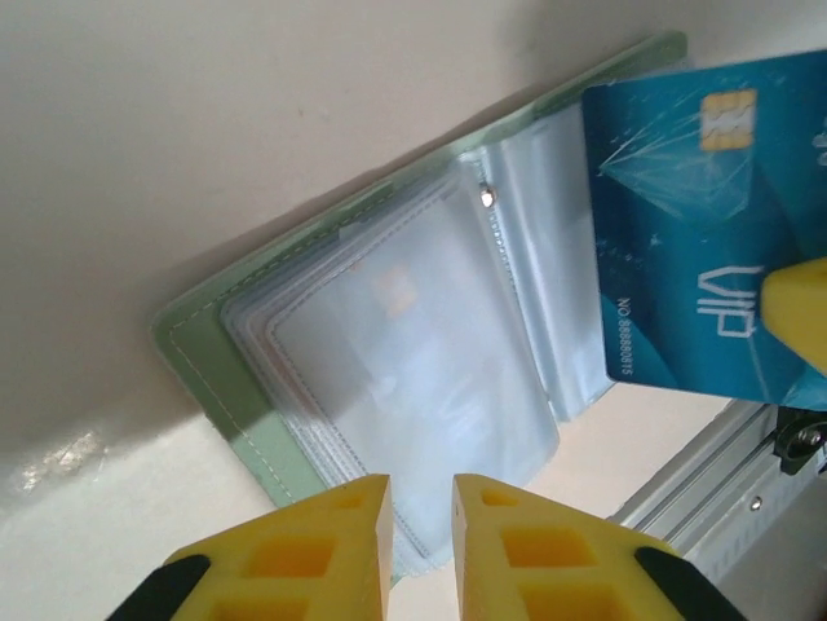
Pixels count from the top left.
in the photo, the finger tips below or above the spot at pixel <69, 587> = above
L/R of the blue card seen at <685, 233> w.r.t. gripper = right
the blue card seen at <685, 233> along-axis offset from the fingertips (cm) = 5.0
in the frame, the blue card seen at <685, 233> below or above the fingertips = above
